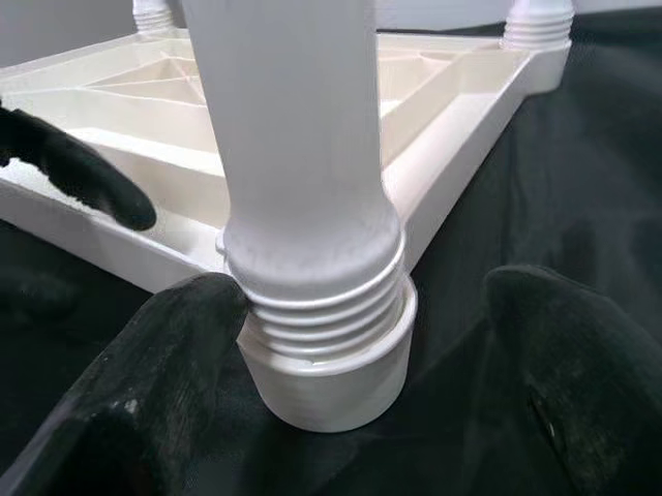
What depth does the camera see the socket near 332,381 at? (in centimeters) Digits only.
Answer: 10.3
What is the depth value of the spot at 331,43? (in centimeters) Digits only.
Answer: 6.8
Please tell me the depth of the spot at 564,423 as seen from the camera. (in centimeters) Digits only.
Answer: 7.0
Is it the spot at 641,371 or the spot at 478,242 that's closer to the camera?
Answer: spot at 641,371
Along the viewing direction, how far away is the spot at 415,394? (in centimeters) Digits only.
Answer: 12.7
camera to the spot at 600,358 distance pls
(in centimeters) Digits only.
Answer: 6.3
i need the depth for the spot at 325,467
(in centimeters) Digits only.
Answer: 11.3
